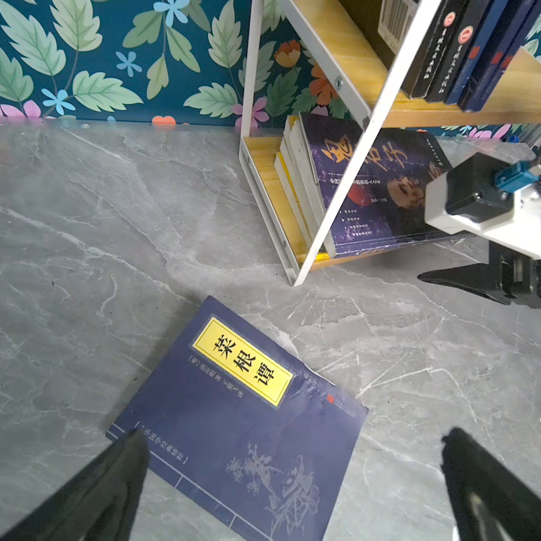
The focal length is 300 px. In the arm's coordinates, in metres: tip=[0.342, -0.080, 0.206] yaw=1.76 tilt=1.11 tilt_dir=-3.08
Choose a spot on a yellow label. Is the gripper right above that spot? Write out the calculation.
Yellow label: pixel (262, 374)
Spot straight below the gripper: (236, 486)
Gap right in the picture ≈ 0.013 m
Gap up in the picture ≈ 0.080 m
Picture right, in the arm's axes = (cos(yaw), sin(yaw)) = (cos(1.76), sin(1.76)) = (-0.188, 0.982)
Picture up, in the arm's axes = (-sin(yaw), cos(yaw)) = (-0.982, -0.188)
Move = gap right * picture right + gap up * picture up = 0.013 * (-0.188, 0.982) + 0.080 * (-0.982, -0.188) = (-0.081, -0.002) m
New position = tip + move = (0.342, -0.080) + (-0.081, -0.002) = (0.261, -0.082) m
Distance to move = sqrt((-0.081)^2 + (-0.002)^2) = 0.081 m
Lined up (within 0.02 m)? 0.081 >= 0.02, so no
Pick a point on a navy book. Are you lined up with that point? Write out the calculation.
Navy book: pixel (253, 429)
Spot straight below the gripper: (236, 486)
Gap right in the picture ≈ 0.009 m
Gap up in the picture ≈ 0.039 m
Picture right, in the arm's axes = (cos(yaw), sin(yaw)) = (cos(1.76), sin(1.76)) = (-0.188, 0.982)
Picture up, in the arm's axes = (-sin(yaw), cos(yaw)) = (-0.982, -0.188)
Move = gap right * picture right + gap up * picture up = 0.009 * (-0.188, 0.982) + 0.039 * (-0.982, -0.188) = (-0.040, 0.002) m
New position = tip + move = (0.342, -0.080) + (-0.040, 0.002) = (0.302, -0.078) m
Distance to move = sqrt((-0.040)^2 + 0.002^2) = 0.040 m
Lined up (within 0.02 m)? 0.040 >= 0.02, so no
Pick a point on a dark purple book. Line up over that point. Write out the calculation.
Dark purple book: pixel (379, 222)
Spot straight below the gripper: (236, 486)
Gap right in the picture ≈ 0.116 m
Gap up in the picture ≈ 0.210 m
Picture right, in the arm's axes = (cos(yaw), sin(yaw)) = (cos(1.76), sin(1.76)) = (-0.188, 0.982)
Picture up, in the arm's axes = (-sin(yaw), cos(yaw)) = (-0.982, -0.188)
Move = gap right * picture right + gap up * picture up = 0.116 * (-0.188, 0.982) + 0.210 * (-0.982, -0.188) = (-0.228, 0.074) m
New position = tip + move = (0.342, -0.080) + (-0.228, 0.074) = (0.114, -0.006) m
Distance to move = sqrt((-0.228)^2 + 0.074^2) = 0.240 m
Lined up before the move (within 0.02 m)? 0.240 >= 0.02, so no
